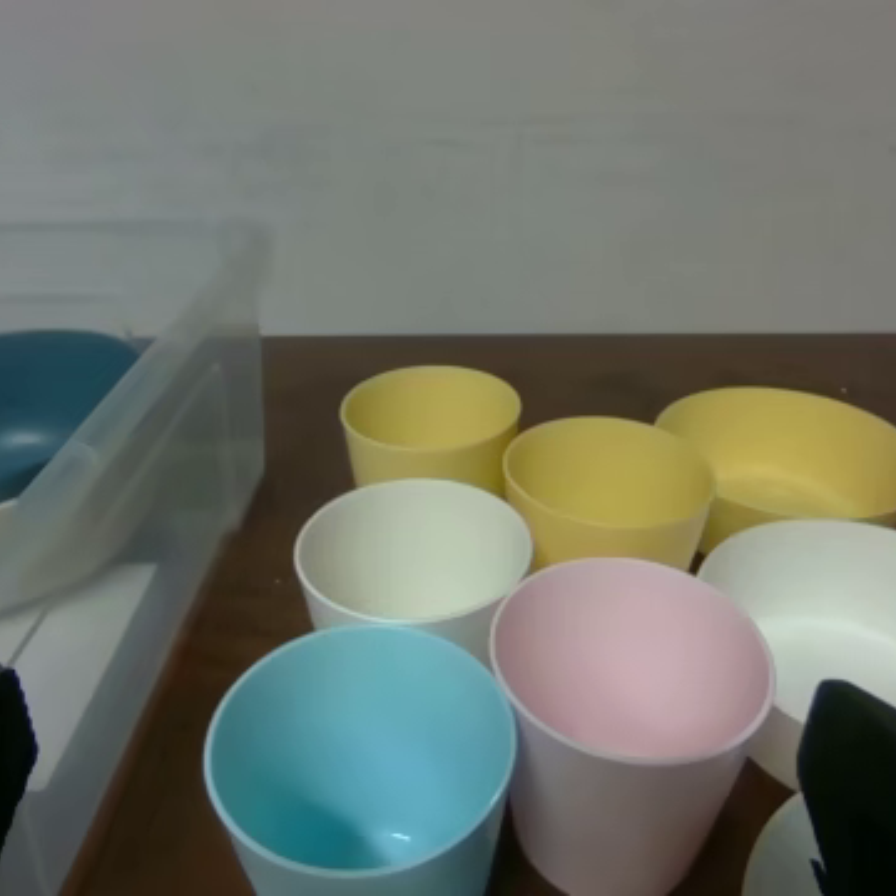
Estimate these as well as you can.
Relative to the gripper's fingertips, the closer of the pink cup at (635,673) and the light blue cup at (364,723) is the light blue cup.
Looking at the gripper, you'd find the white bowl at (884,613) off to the right in this shot.
